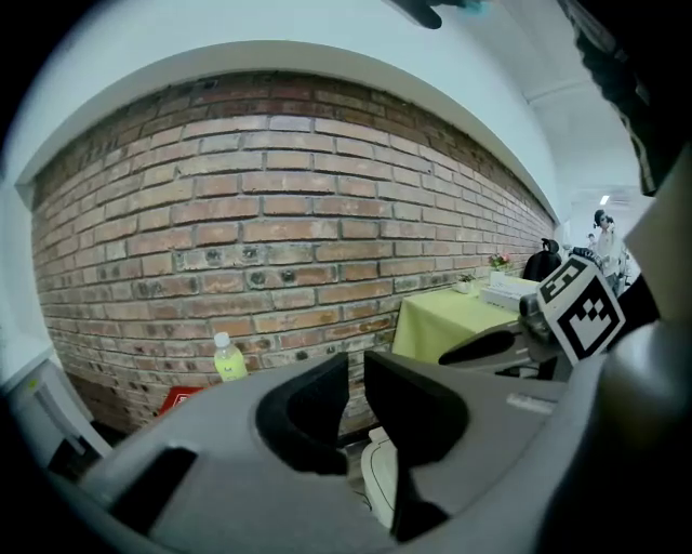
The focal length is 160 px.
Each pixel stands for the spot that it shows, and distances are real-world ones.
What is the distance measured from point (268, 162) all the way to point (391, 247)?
409mm

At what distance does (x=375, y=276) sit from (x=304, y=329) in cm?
25.5

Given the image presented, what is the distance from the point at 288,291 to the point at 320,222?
19.5cm

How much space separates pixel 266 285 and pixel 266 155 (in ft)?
1.069

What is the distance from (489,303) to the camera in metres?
0.408

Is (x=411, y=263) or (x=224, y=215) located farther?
(x=411, y=263)

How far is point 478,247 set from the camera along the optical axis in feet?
2.143

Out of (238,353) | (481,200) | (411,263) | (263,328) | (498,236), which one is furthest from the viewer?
(498,236)

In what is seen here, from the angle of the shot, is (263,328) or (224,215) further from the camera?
(263,328)

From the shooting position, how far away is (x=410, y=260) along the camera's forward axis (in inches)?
20.29

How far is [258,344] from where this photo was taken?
39.1 centimetres

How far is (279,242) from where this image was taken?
14.85 inches

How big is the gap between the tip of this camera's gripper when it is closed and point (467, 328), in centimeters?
31.7

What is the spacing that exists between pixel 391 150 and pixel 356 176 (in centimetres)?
16.7

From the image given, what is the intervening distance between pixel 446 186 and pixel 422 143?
185 millimetres

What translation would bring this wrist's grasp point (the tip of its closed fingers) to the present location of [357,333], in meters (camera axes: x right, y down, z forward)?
(0.016, 0.131, 0.379)

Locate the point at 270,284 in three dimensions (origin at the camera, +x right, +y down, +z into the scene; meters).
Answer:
(-0.195, 0.024, 0.381)

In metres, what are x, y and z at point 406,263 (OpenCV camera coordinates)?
(0.183, -0.036, 0.511)

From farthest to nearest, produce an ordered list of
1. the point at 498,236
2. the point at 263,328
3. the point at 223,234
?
1. the point at 498,236
2. the point at 263,328
3. the point at 223,234

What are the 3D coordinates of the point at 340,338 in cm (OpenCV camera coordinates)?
(-2.9, 19.2, 47.1)

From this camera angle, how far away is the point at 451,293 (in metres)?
0.527

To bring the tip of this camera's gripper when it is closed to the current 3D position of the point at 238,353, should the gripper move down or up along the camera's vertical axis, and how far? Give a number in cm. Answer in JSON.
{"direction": "down", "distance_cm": 11.8}

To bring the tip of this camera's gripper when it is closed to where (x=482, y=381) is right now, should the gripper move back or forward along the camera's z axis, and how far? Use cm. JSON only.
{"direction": "back", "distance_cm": 6.2}

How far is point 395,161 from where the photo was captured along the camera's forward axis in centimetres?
44.3

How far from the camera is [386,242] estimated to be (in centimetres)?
47.5

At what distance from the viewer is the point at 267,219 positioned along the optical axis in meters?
0.358

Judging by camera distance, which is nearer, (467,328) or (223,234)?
(467,328)
